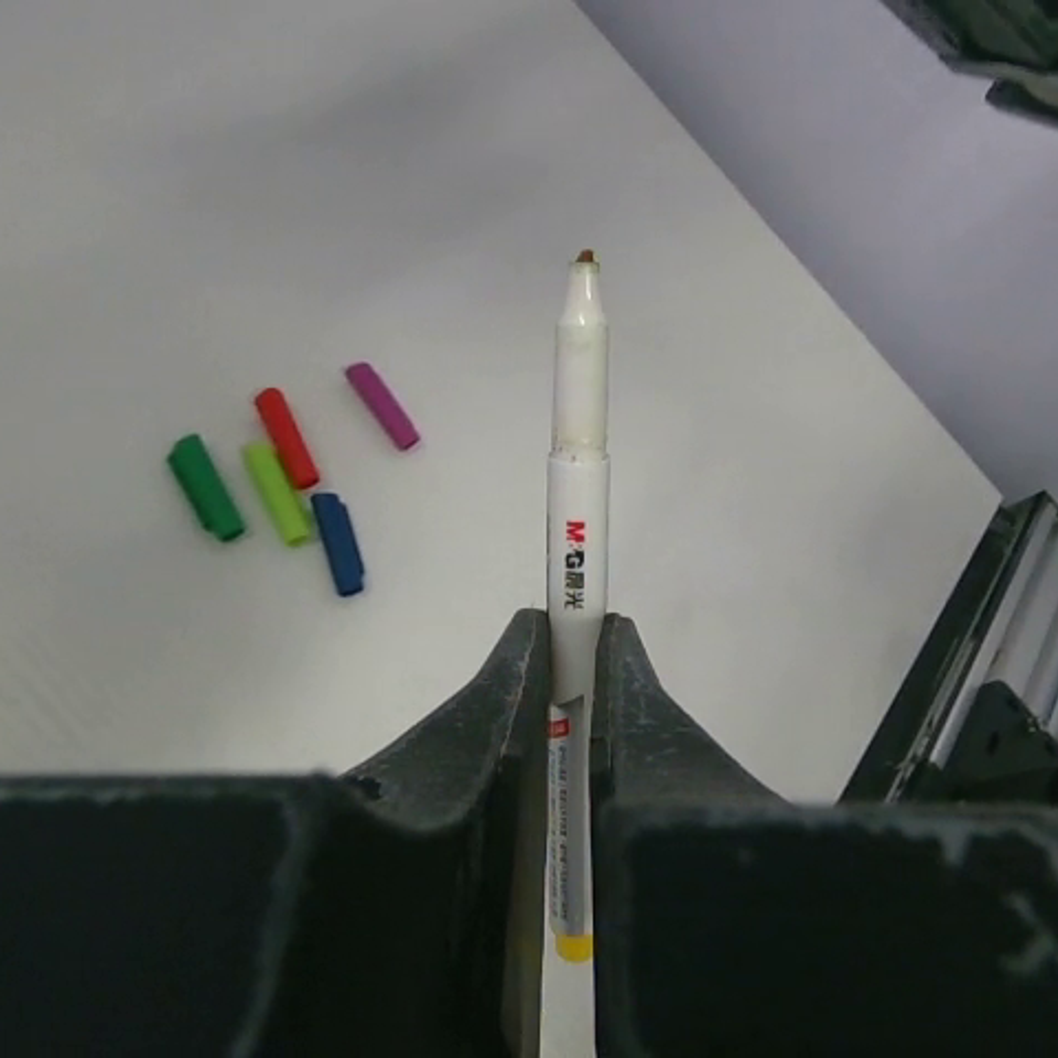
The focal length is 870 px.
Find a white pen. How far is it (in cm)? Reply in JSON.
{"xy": [578, 468], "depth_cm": 13.2}
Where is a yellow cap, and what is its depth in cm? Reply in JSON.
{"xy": [571, 948], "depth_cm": 14.8}
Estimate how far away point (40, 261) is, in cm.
33.0
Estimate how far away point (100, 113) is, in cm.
36.9
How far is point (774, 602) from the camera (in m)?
0.46
